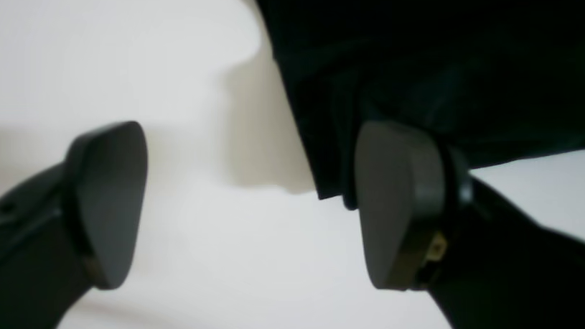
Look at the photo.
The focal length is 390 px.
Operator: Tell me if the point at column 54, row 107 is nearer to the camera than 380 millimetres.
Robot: Yes
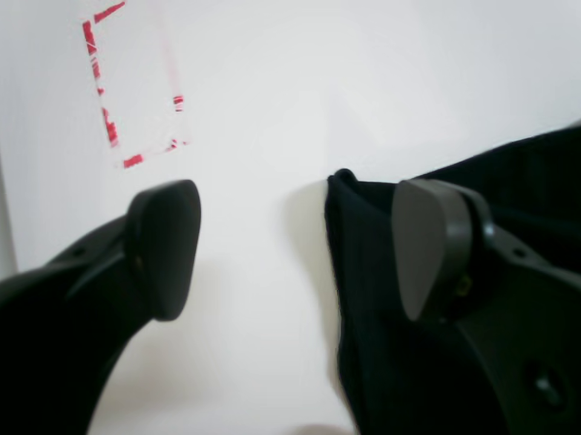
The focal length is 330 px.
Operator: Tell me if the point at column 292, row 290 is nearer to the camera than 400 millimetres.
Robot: Yes
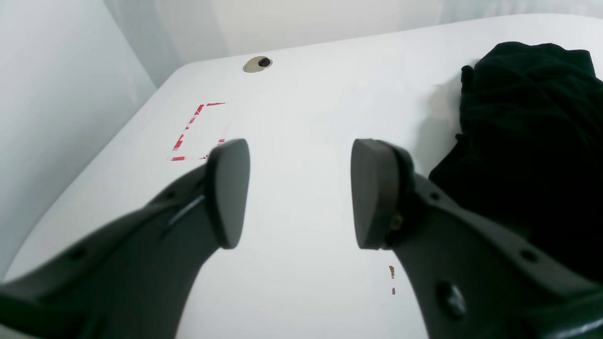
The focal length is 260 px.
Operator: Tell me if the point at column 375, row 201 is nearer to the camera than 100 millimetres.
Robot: Yes
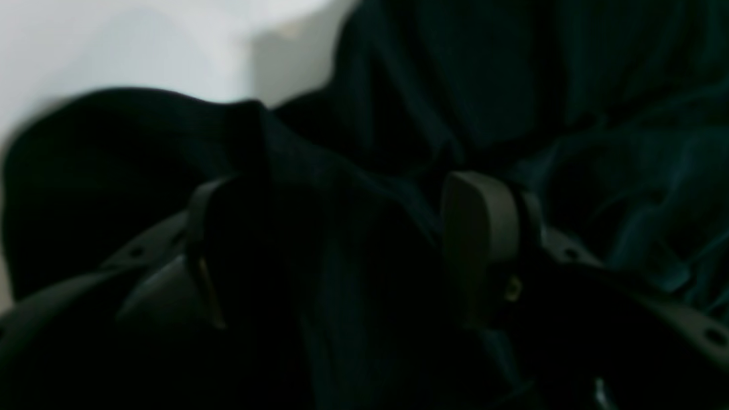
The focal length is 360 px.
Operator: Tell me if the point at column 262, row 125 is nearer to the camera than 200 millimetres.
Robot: Yes
